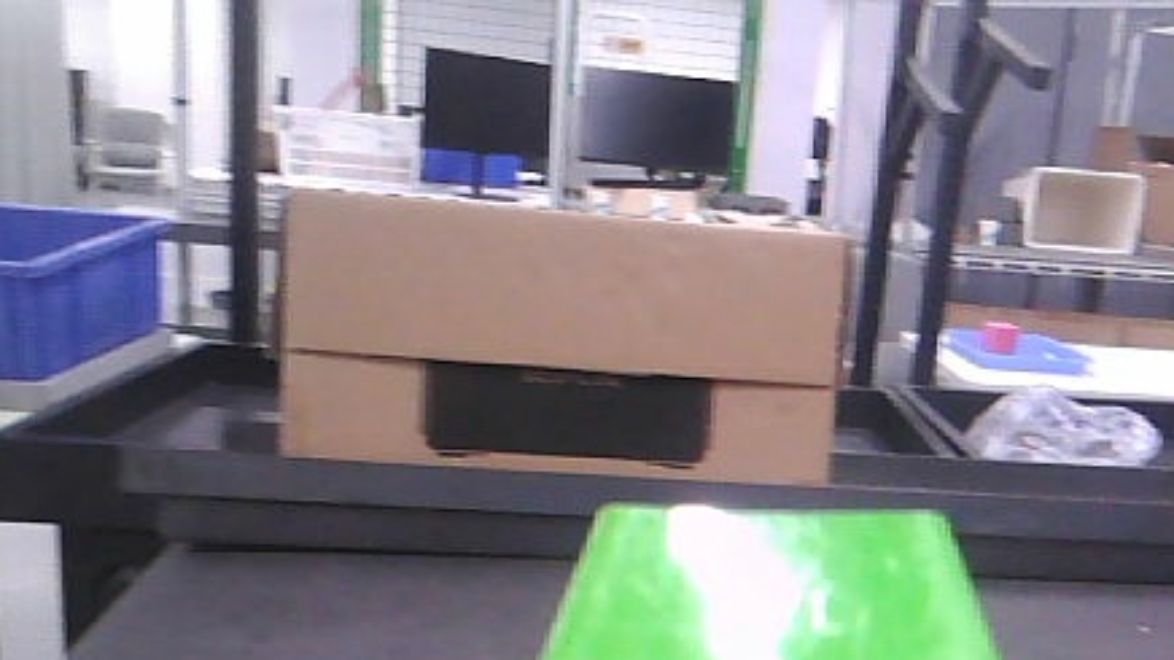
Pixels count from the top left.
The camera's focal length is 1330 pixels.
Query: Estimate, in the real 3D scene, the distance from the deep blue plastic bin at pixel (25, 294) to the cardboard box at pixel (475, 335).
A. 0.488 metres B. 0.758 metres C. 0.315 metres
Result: B.
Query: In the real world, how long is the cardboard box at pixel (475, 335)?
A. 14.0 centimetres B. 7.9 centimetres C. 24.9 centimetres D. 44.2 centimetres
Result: D.
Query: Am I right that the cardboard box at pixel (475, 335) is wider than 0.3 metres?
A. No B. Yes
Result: A.
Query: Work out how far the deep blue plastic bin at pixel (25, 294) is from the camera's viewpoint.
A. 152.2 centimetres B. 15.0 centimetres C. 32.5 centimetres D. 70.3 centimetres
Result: A.
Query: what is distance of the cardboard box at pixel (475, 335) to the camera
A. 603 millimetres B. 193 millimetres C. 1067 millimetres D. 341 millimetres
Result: C.
